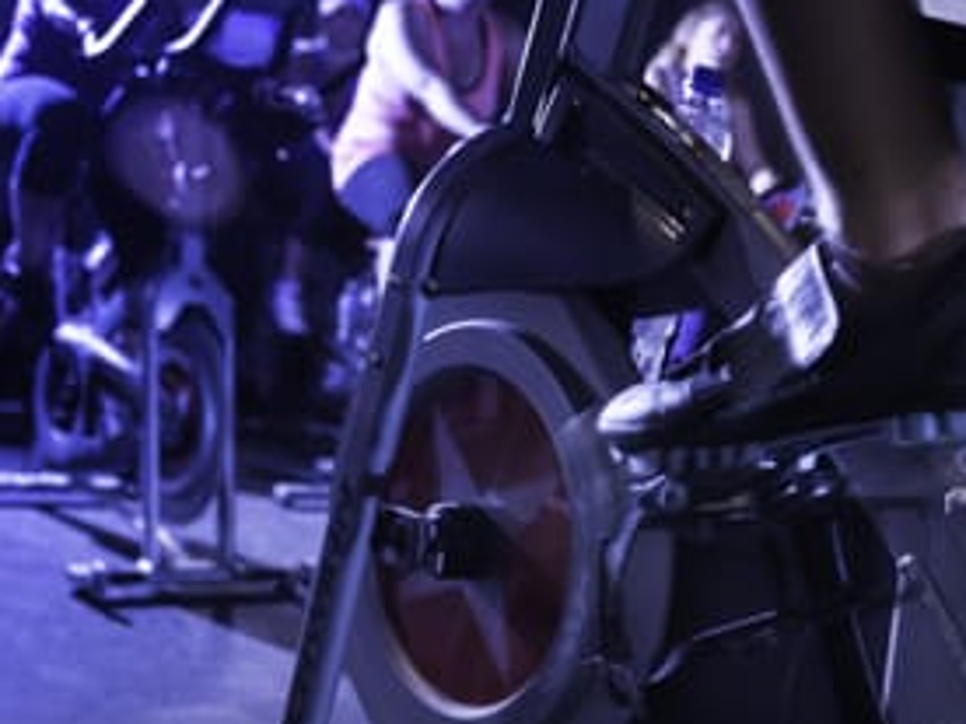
Operator: Find the depth of the exercise bike frame near (x=131, y=375). [feet]
Robot: 11.6 ft
